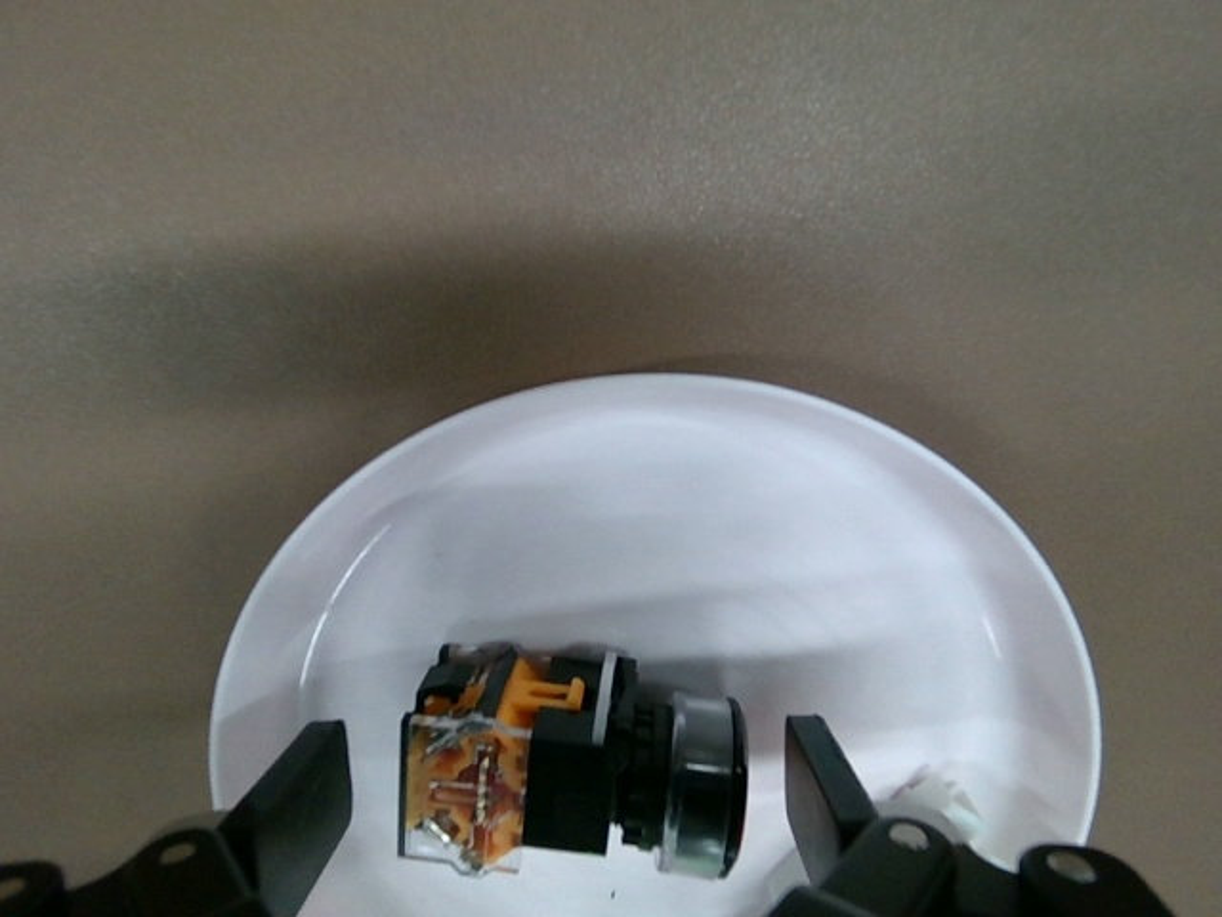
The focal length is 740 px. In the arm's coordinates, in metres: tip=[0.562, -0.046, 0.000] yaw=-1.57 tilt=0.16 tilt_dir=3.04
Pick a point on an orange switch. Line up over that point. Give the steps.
Orange switch: pixel (545, 767)
Going straight down, the gripper lands at: (566, 730)
Gap right in the picture ≈ -0.002 m
Gap up in the picture ≈ 0.009 m (measured parallel to the ground, though from here the point appears below the landing spot)
Picture right, in the arm's axes = (cos(yaw), sin(yaw)) = (cos(-1.57), sin(-1.57)) = (0.001, -1.000)
Picture up, in the arm's axes = (-sin(yaw), cos(yaw)) = (1.000, 0.001)
Move = gap right × picture right + gap up × picture up = -0.002 × (0.001, -1.000) + 0.009 × (1.000, 0.001) = (0.009, 0.002) m
Target = tip + move = (0.562, -0.046) + (0.009, 0.002) = (0.571, -0.044) m
Length of the move = √(0.009² + 0.002²) = 0.009 m
Lined up before the move (within 0.02 m)? 0.009 < 0.02, so yes
